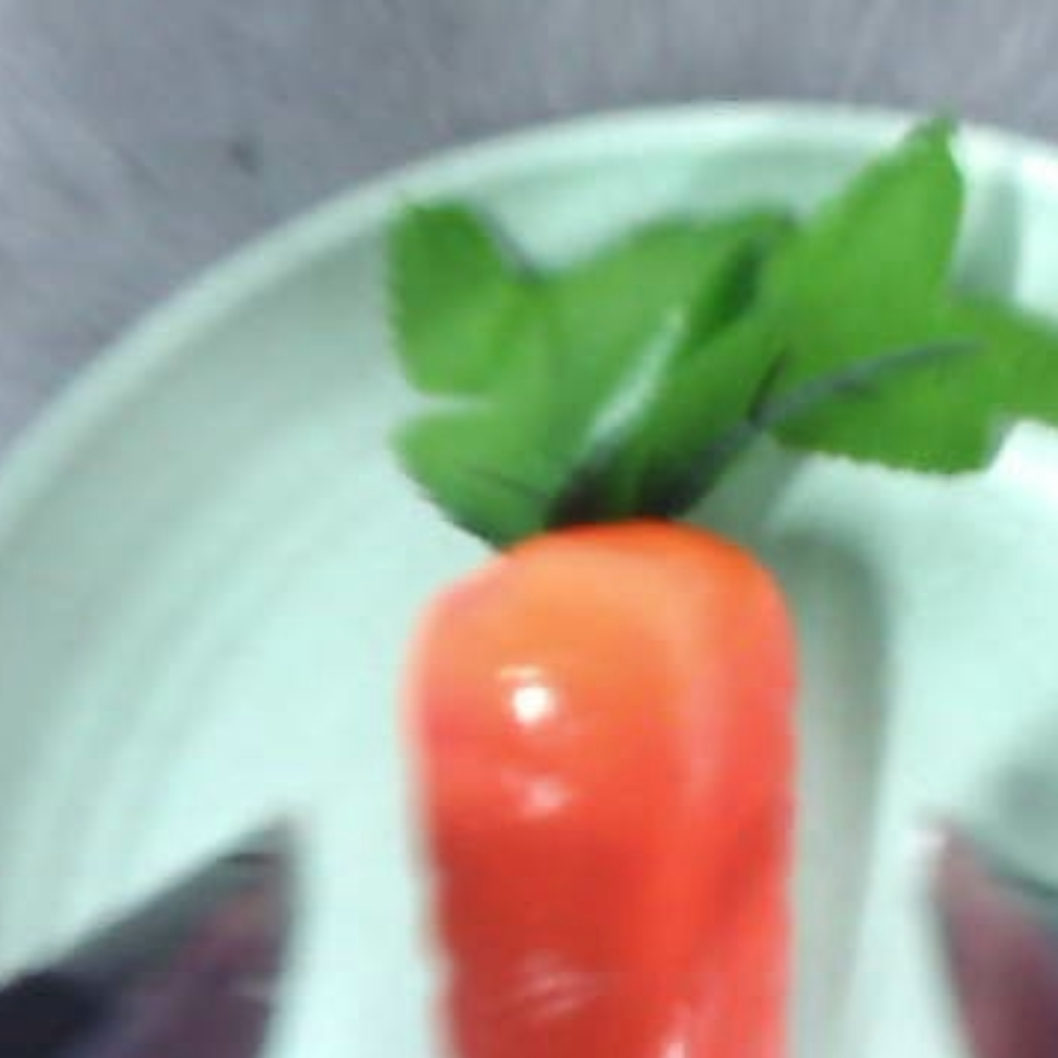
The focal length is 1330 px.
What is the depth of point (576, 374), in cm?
14.9
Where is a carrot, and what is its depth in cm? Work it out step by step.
Position in the image: (611, 863)
Edge pixels: (433, 924), (790, 895)
Size in the image = √((790 - 433)² + (924 - 895)²) = 358 px
True size ≈ 3.5 cm
Distance = focal length × true size / size in the image = 1330 × 3.5 / 358 = 13.0 cm
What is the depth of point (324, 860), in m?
0.164
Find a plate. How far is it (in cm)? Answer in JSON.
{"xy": [96, 653], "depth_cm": 17.7}
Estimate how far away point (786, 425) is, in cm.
15.0
